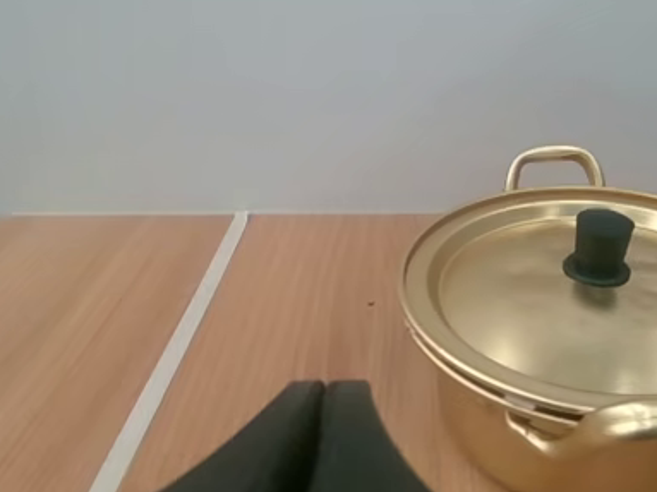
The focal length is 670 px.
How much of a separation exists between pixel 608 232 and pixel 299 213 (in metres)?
0.29

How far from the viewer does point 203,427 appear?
1.057 feet

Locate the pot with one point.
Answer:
(585, 460)

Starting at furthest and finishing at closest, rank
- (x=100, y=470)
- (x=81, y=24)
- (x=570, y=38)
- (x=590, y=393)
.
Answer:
(x=81, y=24)
(x=570, y=38)
(x=100, y=470)
(x=590, y=393)

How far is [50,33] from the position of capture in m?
0.47

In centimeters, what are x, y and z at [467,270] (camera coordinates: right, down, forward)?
(6.3, 1.1, 29.6)

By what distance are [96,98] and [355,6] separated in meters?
0.20

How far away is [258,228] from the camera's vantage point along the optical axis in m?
0.50

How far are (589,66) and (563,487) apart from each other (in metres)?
0.29

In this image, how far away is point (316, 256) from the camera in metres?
0.46

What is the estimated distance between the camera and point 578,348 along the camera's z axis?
23.8 centimetres

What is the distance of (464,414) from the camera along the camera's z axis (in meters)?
0.27

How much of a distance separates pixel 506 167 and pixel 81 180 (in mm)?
317

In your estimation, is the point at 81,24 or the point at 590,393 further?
the point at 81,24

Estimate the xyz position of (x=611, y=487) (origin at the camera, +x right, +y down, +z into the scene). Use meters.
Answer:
(0.105, 0.090, 0.235)

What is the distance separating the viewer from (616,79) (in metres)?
0.42

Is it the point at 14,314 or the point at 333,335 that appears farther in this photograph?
the point at 14,314

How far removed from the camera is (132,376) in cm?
36.2
